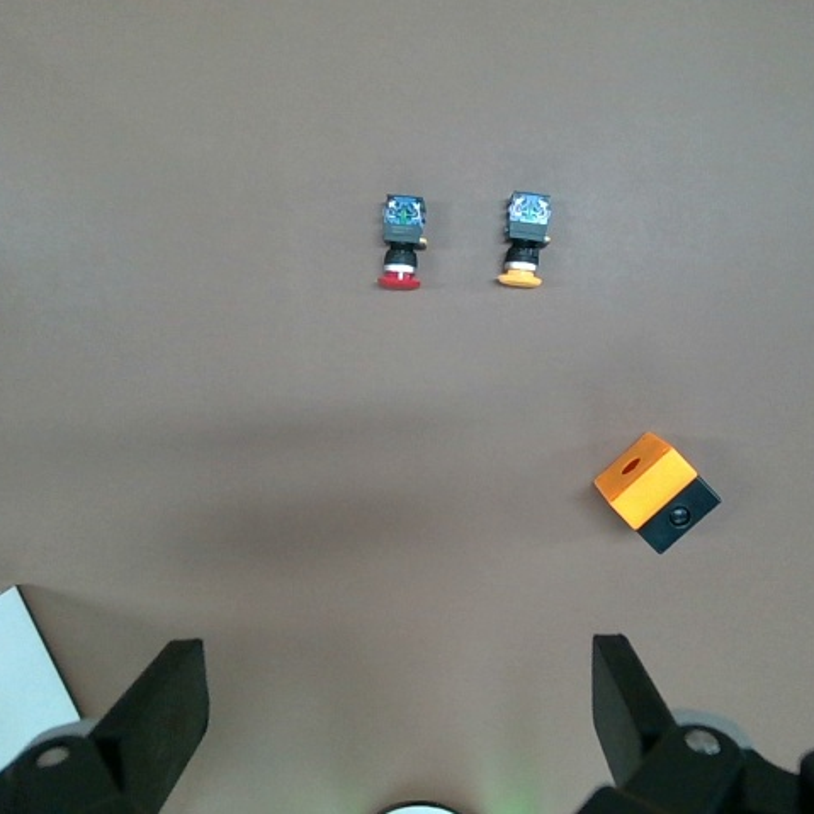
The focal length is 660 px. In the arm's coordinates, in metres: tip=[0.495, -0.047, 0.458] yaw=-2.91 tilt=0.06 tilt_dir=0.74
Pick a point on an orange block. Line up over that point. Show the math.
Orange block: pixel (648, 474)
Spot straight below the gripper: (450, 401)
Offset right in the picture ~ 0.168 m
Offset up in the picture ~ -0.055 m
Picture right, in the arm's axes = (cos(yaw), sin(yaw)) = (cos(-2.91), sin(-2.91)) = (-0.973, -0.230)
Picture up, in the arm's axes = (-sin(yaw), cos(yaw)) = (0.230, -0.973)
Move = offset right * picture right + offset up * picture up = 0.168 * (-0.973, -0.230) + (-0.055) * (0.230, -0.973) = (-0.176, 0.015) m
New position = tip + move = (0.495, -0.047) + (-0.176, 0.015) = (0.319, -0.032) m
Distance to move = sqrt((-0.176)**2 + 0.015**2) = 0.177 m
Lined up before the move (within 0.02 m)? 0.177 >= 0.02, so no
